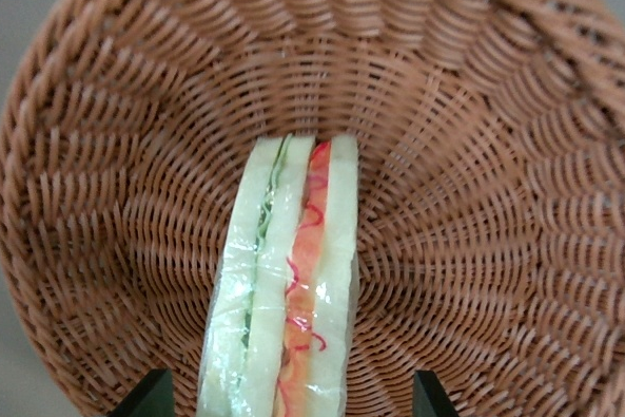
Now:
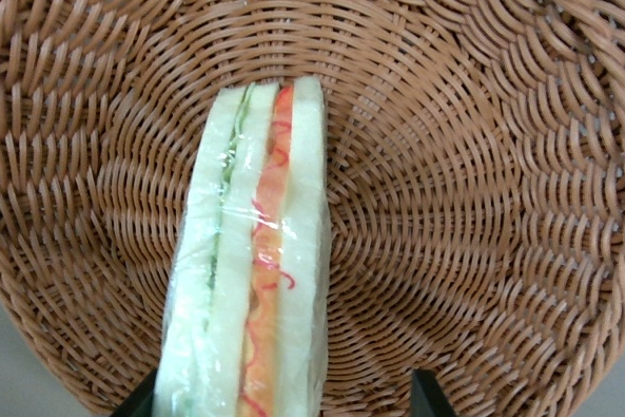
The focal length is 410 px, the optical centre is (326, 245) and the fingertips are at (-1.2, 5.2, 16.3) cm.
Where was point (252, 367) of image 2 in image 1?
out of view
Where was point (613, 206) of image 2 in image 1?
out of view
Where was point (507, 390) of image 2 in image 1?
out of view
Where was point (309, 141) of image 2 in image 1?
[344, 203]
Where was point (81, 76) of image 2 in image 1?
[117, 117]
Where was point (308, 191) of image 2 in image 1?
[341, 254]
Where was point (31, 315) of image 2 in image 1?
[54, 346]
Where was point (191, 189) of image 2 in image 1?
[227, 241]
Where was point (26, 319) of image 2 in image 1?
[50, 351]
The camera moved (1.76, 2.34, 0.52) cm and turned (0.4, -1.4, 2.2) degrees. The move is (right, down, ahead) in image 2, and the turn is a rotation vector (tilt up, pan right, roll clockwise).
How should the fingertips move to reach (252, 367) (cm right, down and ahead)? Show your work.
In image 1: out of view, so can't triangulate
Depth: about 13.1 cm
Right of the camera = (x - centre x) * depth / focal length = (252 - 326) * 13.1 / 410 = -2.4 cm
Down from the camera = (y - centre y) * depth / focal length = (367 - 245) * 13.1 / 410 = 3.9 cm
From the fingertips = (right, down, depth) - fingertips = (-2.4, 3.9, 13.1) - (-1.2, 5.2, 16.3) = (-1.2, -1.3, -3.2) cm
Would the fingertips close on that exact spot? no
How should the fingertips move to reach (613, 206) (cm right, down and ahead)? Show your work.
In image 1: out of view, so can't triangulate
Depth: about 15.4 cm
Right of the camera = (x - centre x) * depth / focal length = (613 - 326) * 15.4 / 410 = 10.8 cm
Down from the camera = (y - centre y) * depth / focal length = (206 - 245) * 15.4 / 410 = -1.5 cm
From the fingertips = (right, down, depth) - fingertips = (10.8, -1.5, 15.4) - (-1.2, 5.2, 16.3) = (12.0, -6.7, -0.9) cm
Would the fingertips close on that exact spot? no
